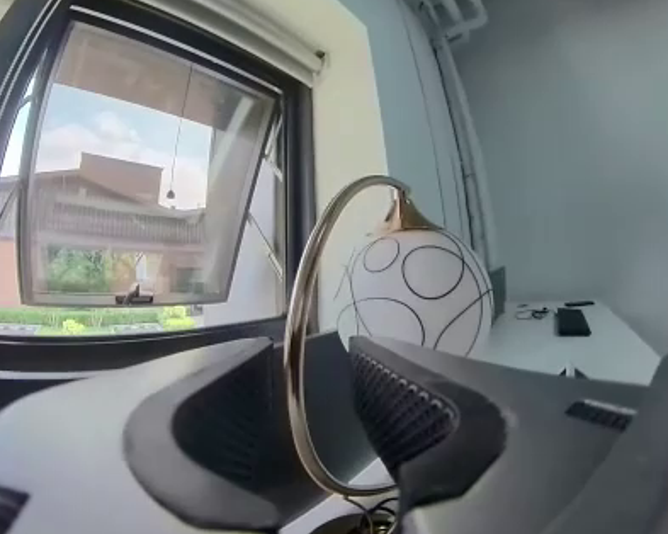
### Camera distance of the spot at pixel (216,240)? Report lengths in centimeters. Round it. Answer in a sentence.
The depth of the spot at pixel (216,240) is 80 cm.

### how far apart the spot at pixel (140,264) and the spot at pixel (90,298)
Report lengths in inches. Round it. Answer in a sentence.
A straight line from the spot at pixel (140,264) to the spot at pixel (90,298) would be 7 in long.

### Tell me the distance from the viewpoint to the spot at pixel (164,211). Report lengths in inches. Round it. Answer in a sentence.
The spot at pixel (164,211) sits 25 in from the camera.

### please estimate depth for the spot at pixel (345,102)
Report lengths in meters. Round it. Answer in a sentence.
The spot at pixel (345,102) sits 0.61 m from the camera.

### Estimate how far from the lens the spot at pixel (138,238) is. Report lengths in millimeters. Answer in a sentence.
The spot at pixel (138,238) sits 608 mm from the camera.

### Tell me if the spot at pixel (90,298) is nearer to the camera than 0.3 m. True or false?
False

